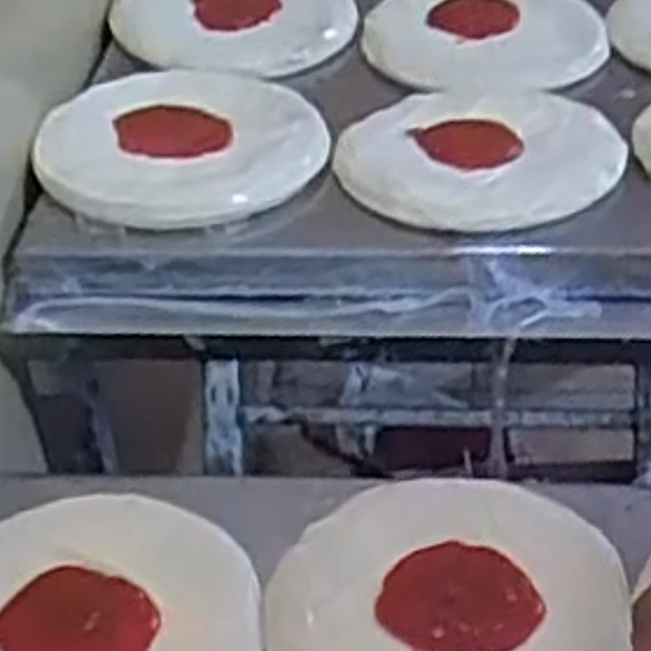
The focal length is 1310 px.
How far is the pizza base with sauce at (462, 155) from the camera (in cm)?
93.0
